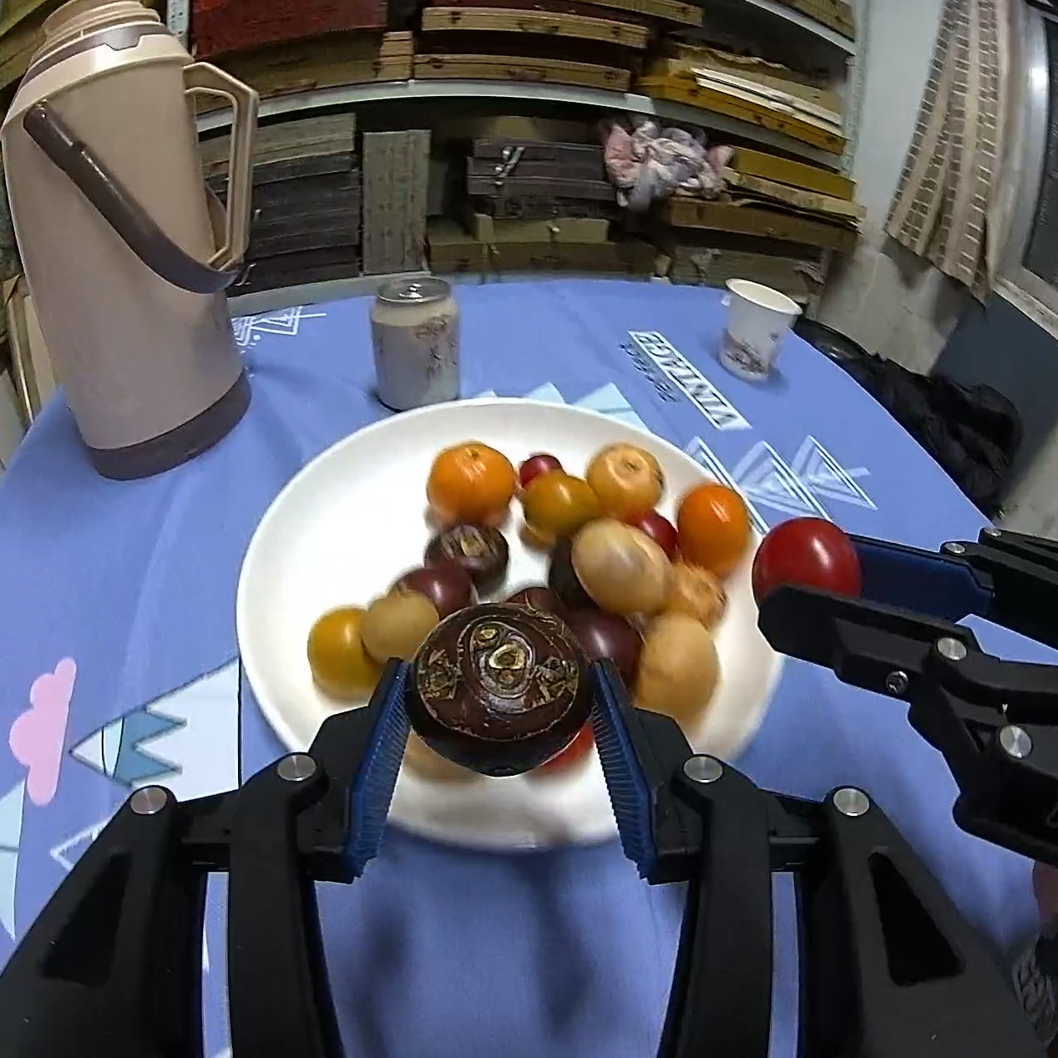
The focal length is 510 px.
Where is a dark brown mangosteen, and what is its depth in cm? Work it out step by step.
Position in the image: (500, 691)
Endpoints: (414, 659), (587, 717)
Span in pixels = √((587 - 414)² + (717 - 659)²) = 182 px
Actual span ≈ 4.0 cm
Depth = focal length · actual span / span in pixels = 510 · 4.0 / 182 = 11.2 cm
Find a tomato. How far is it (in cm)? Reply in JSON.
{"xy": [807, 562], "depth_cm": 10.8}
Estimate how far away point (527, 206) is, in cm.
109.7
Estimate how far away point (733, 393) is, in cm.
41.8
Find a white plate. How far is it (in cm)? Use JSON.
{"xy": [300, 541], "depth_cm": 25.0}
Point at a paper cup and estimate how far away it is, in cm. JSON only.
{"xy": [759, 328], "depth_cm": 40.0}
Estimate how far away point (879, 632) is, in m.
0.088
